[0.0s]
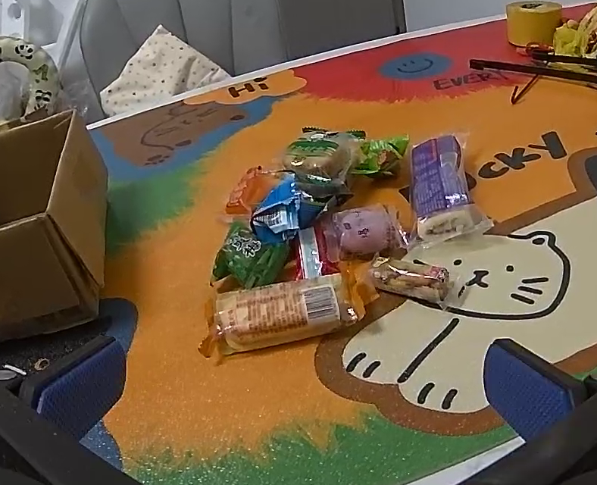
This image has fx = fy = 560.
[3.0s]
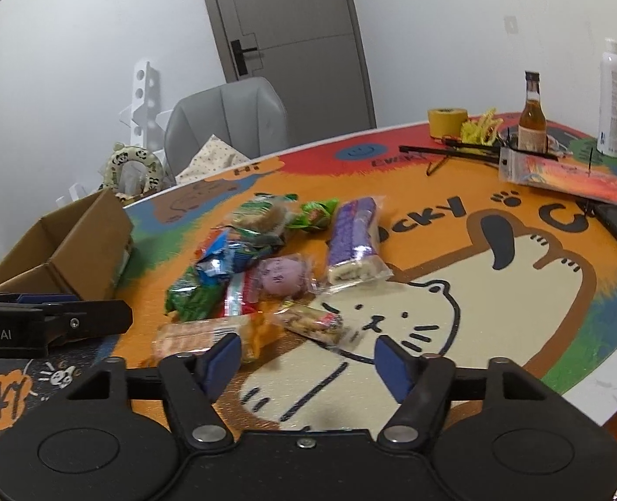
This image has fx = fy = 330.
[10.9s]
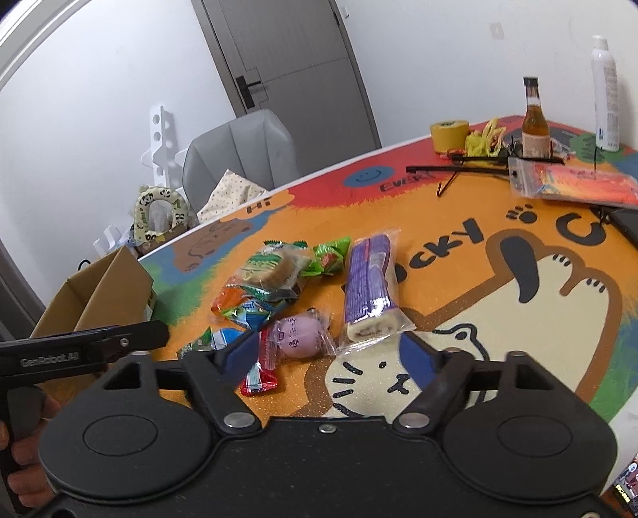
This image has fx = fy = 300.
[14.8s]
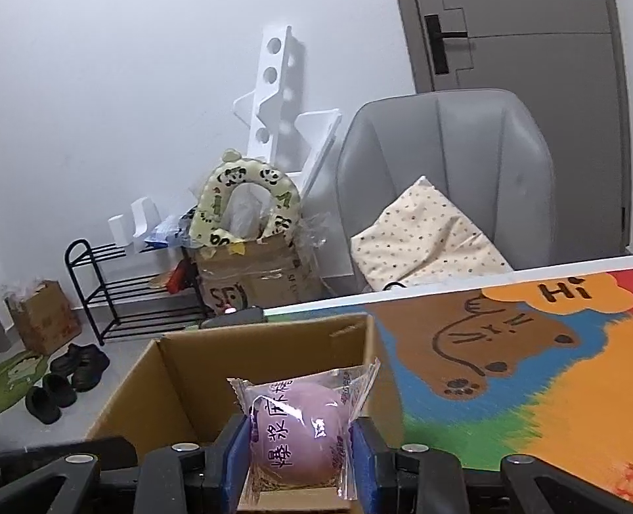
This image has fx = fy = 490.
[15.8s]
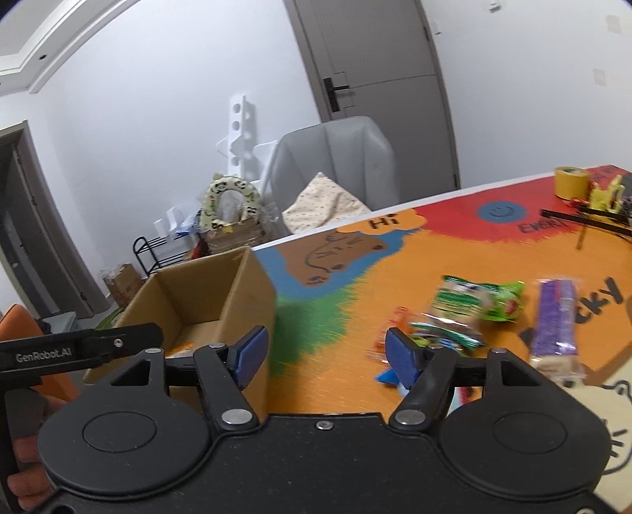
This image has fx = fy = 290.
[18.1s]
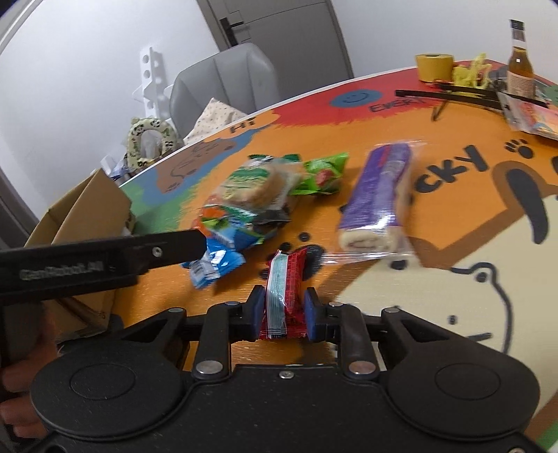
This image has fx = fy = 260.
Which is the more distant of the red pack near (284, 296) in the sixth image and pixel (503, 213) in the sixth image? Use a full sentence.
Given the red pack near (284, 296) in the sixth image and pixel (503, 213) in the sixth image, the farther one from the lens is pixel (503, 213) in the sixth image.
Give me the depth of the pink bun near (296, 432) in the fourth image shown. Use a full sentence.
The pink bun near (296, 432) in the fourth image shown sits 0.132 meters from the camera.
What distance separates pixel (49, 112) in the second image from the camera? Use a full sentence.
Pixel (49, 112) in the second image appears at a camera distance of 1.567 meters.
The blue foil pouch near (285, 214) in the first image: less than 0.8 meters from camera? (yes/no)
yes
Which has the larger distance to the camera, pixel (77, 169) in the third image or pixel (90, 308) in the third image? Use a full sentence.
Between pixel (77, 169) in the third image and pixel (90, 308) in the third image, the one lying at greater depth is pixel (77, 169) in the third image.
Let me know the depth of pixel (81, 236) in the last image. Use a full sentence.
The estimated depth of pixel (81, 236) in the last image from the camera is 0.220 meters.
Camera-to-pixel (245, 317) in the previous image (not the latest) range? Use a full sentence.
Pixel (245, 317) in the previous image (not the latest) appears at a camera distance of 0.272 meters.
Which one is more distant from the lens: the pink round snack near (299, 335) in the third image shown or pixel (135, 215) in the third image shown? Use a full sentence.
Checking the pink round snack near (299, 335) in the third image shown against pixel (135, 215) in the third image shown, the farther from the camera turns out to be pixel (135, 215) in the third image shown.
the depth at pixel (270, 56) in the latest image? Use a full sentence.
The depth of pixel (270, 56) in the latest image is 1.598 meters.
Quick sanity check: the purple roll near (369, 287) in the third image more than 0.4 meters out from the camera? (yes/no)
no
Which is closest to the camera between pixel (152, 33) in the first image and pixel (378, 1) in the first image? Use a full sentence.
Between pixel (152, 33) in the first image and pixel (378, 1) in the first image, the one closer to the camera is pixel (152, 33) in the first image.
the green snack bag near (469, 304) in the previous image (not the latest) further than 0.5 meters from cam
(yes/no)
no
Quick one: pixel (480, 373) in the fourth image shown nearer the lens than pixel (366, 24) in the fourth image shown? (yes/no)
yes
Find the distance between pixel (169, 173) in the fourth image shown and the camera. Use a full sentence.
Along the camera's viewing axis, pixel (169, 173) in the fourth image shown is 2.086 meters out.
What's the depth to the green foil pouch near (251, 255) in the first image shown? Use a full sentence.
The distance from the camera to the green foil pouch near (251, 255) in the first image shown is 0.401 meters.
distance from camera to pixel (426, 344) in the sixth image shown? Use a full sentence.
The estimated depth of pixel (426, 344) in the sixth image shown from the camera is 0.062 meters.
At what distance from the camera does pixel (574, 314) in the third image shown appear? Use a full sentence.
Relative to the camera, pixel (574, 314) in the third image shown sits at a depth of 0.181 meters.
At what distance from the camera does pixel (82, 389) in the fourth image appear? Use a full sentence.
Relative to the camera, pixel (82, 389) in the fourth image sits at a depth of 1.900 meters.
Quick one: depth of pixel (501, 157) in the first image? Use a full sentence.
The picture puts pixel (501, 157) in the first image at a depth of 0.499 meters.
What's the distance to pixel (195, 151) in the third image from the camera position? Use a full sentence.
As far as I can tell, pixel (195, 151) in the third image is 1.072 meters from the camera.
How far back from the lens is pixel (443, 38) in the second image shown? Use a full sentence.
The estimated depth of pixel (443, 38) in the second image shown from the camera is 1.003 meters.
